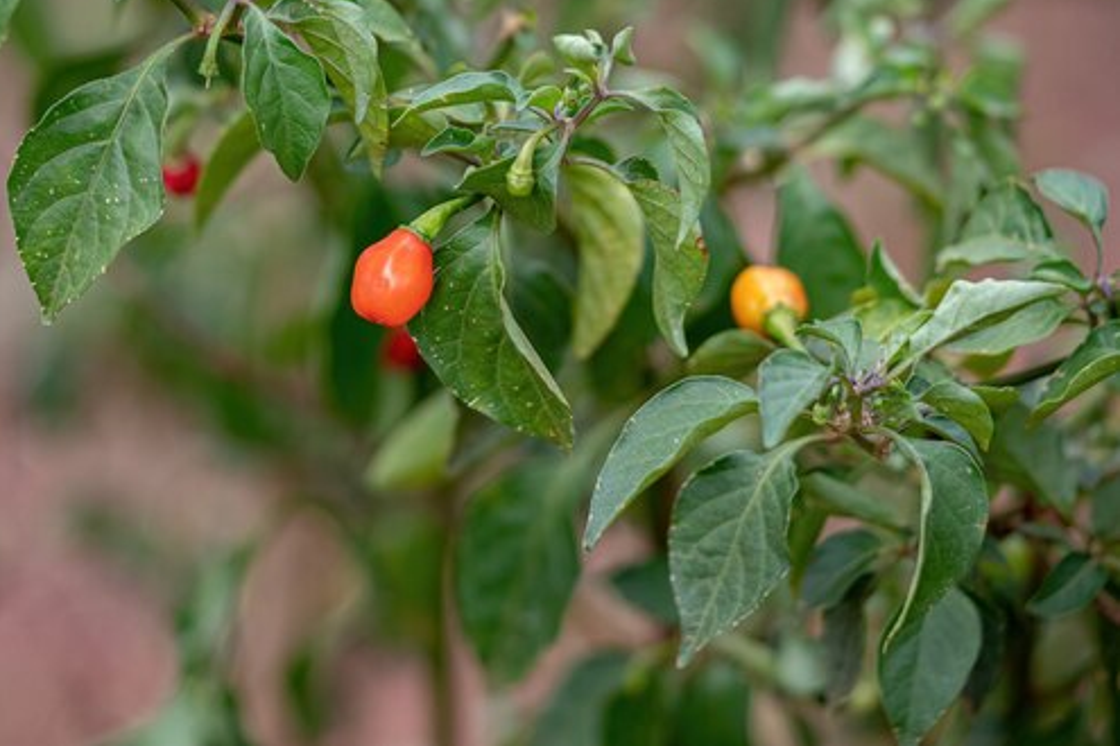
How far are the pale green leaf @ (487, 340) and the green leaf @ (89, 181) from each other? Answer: 7.9 centimetres.
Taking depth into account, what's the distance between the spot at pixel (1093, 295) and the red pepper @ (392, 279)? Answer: 13.9 centimetres.
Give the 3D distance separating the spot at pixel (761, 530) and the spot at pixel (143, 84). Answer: 14.0 centimetres.
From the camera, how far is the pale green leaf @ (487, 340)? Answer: 49.2 centimetres.
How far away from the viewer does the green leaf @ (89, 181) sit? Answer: 48.7 centimetres.
